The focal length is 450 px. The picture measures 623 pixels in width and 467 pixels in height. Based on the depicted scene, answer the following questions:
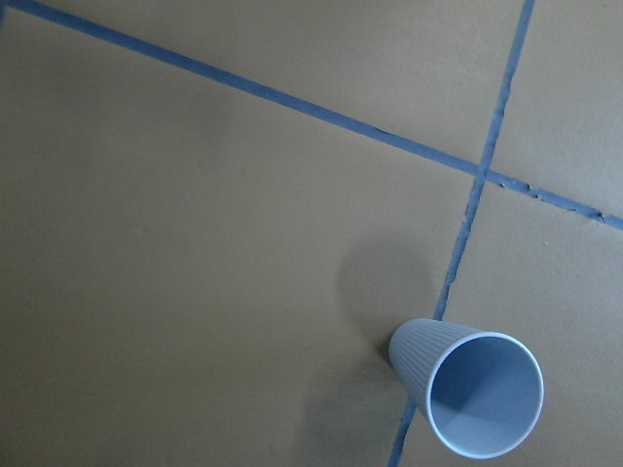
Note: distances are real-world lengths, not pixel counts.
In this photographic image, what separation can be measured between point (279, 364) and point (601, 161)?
348 millimetres

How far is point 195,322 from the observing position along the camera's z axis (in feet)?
1.185

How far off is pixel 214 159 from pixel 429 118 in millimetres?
186

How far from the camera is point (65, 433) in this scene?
347 millimetres

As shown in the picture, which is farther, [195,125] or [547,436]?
[547,436]

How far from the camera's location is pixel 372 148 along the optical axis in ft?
1.253

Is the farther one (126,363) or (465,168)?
(465,168)

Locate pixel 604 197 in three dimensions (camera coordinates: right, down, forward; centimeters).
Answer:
(27.5, -3.6, 42.3)

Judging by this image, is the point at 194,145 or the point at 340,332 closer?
the point at 194,145

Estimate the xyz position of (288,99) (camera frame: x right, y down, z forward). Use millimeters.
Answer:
(-19, -111, 368)

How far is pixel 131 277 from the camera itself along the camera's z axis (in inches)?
13.84

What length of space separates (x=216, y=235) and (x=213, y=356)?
97 mm

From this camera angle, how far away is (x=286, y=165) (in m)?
0.370

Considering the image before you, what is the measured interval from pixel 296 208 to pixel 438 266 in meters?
0.135

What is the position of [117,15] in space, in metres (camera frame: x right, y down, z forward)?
(-0.148, -0.168, 0.343)

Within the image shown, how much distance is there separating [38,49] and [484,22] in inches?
14.25

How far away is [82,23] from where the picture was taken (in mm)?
339

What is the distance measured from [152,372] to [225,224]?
13.0cm

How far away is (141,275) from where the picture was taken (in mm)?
353

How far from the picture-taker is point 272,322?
372mm

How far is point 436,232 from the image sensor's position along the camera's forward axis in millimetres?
395
